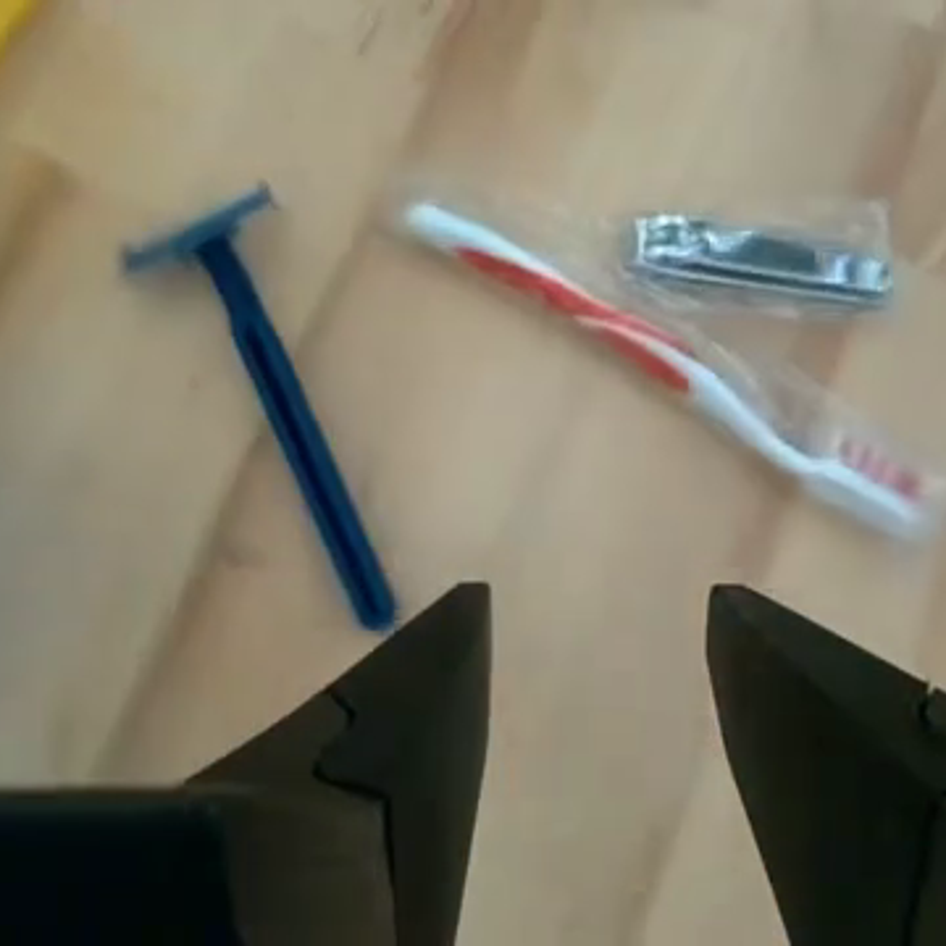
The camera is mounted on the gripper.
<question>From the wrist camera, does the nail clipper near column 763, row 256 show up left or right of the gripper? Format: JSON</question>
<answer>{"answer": "right"}</answer>
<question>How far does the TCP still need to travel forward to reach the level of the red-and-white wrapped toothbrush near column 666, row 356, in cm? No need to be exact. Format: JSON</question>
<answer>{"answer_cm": 13}</answer>
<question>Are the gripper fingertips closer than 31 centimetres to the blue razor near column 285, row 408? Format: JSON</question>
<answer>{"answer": true}</answer>
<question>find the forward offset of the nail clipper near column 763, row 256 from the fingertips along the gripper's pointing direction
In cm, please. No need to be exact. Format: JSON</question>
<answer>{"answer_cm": 15}</answer>
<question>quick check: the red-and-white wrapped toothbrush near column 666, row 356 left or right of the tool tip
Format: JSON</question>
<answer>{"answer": "right"}</answer>
